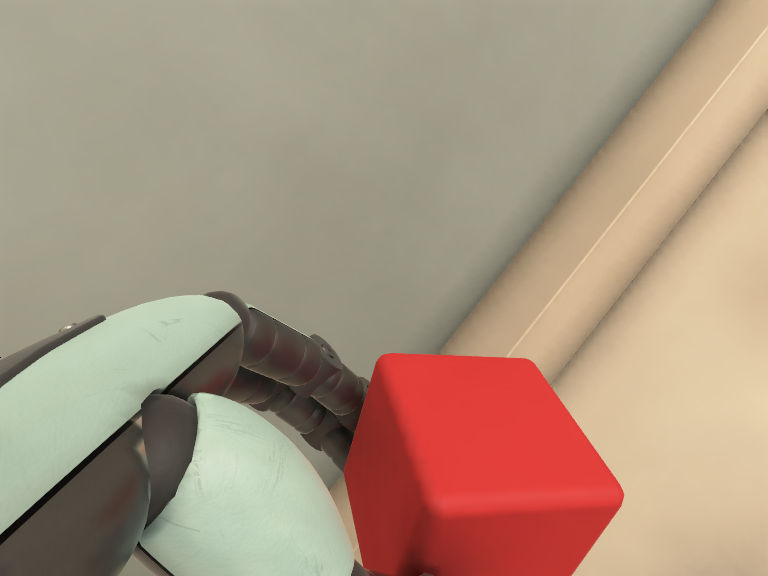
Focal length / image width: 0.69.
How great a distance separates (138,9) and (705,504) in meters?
0.473

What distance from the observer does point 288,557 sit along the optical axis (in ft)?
0.245

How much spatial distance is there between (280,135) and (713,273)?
0.364 meters

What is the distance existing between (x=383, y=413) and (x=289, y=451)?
5.4 centimetres

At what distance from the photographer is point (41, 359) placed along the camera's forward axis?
7.1 centimetres

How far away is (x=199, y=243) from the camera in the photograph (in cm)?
36.6

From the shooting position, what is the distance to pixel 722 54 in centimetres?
46.8

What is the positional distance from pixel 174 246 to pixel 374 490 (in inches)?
10.85

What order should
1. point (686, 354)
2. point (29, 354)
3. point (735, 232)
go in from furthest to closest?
1. point (735, 232)
2. point (686, 354)
3. point (29, 354)

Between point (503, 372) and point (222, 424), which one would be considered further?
point (503, 372)

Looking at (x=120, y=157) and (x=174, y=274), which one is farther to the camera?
(x=174, y=274)

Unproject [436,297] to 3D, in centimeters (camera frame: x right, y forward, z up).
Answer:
(4.7, 47.7, -0.9)

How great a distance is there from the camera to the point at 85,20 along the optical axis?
296mm

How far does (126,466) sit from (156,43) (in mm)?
319

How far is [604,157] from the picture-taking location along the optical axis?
49.5 centimetres

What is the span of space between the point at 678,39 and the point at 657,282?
0.772ft

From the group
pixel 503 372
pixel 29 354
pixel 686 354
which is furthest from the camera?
pixel 686 354

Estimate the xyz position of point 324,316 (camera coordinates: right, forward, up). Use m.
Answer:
(-0.048, 0.431, -0.023)

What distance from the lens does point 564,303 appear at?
45.5 centimetres

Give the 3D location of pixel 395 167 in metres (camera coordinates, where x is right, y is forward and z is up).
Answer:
(0.009, 0.414, 0.094)

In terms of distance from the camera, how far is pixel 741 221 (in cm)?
44.9

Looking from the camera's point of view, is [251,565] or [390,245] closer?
[251,565]

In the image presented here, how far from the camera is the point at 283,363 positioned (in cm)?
13.4
